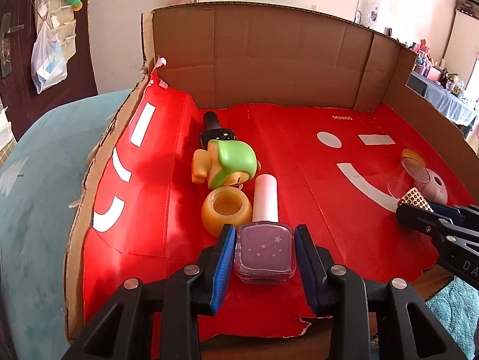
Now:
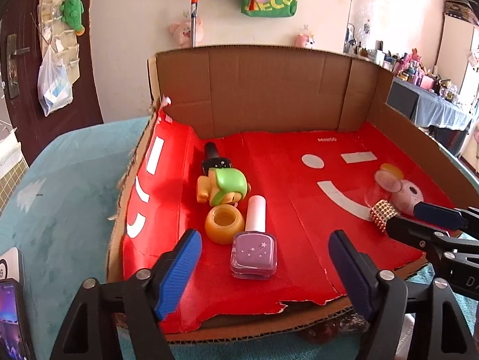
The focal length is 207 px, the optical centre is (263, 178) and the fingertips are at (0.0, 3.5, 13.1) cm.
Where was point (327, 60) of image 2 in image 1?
[347, 30]
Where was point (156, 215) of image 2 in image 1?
[139, 199]
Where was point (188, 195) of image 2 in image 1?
[180, 174]
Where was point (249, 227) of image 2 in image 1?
[258, 216]
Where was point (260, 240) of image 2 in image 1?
[272, 234]
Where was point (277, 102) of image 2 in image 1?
[290, 71]
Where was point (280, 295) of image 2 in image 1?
[299, 308]
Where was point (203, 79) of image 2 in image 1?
[207, 39]
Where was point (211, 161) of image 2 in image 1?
[212, 132]
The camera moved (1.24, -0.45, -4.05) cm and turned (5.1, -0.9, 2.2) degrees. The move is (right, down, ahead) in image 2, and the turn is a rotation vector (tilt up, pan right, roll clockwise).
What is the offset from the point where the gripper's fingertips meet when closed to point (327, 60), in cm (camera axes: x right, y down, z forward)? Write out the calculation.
Same point in image 1: (347, 30)
Lens distortion: too large to triangulate
Depth by eye ≈ 25.6 cm
Right of the camera ≈ 9.3 cm
Down from the camera ≈ -17.1 cm
Offset = (right, down, depth) − fingertips = (9.3, -17.1, 25.6) − (0.0, 3.5, 13.1) = (9.3, -20.6, 12.5) cm
Between the fingers? no
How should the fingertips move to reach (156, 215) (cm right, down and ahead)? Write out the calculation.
Same point in image 1: (139, 199)
Lens distortion: too large to triangulate
Depth by eye ≈ 15.6 cm
Right of the camera ≈ -9.0 cm
Down from the camera ≈ 3.2 cm
Offset = (right, down, depth) − fingertips = (-9.0, 3.2, 15.6) − (0.0, 3.5, 13.1) = (-9.0, -0.3, 2.5) cm
Between the fingers? no
